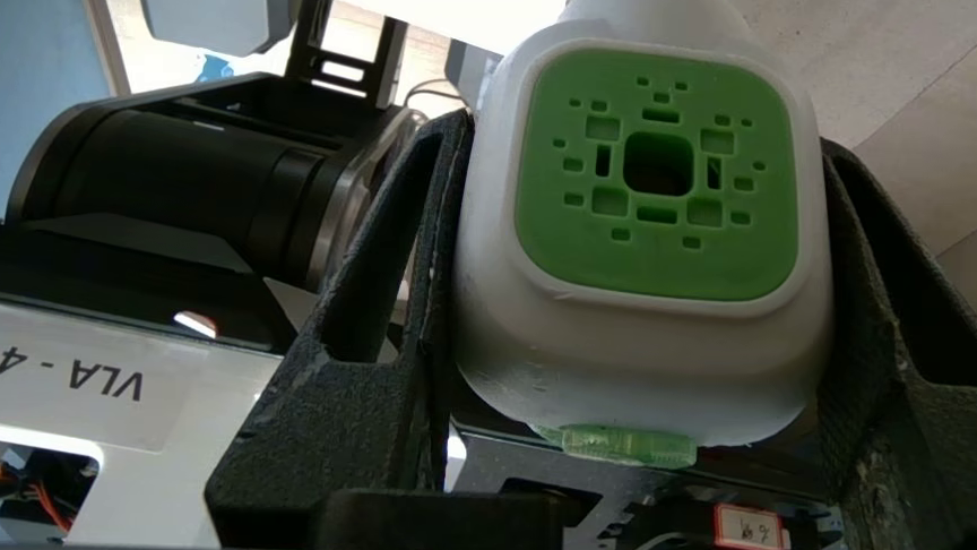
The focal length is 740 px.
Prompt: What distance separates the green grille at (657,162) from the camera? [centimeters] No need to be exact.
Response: 11

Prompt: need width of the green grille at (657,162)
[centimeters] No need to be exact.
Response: 4

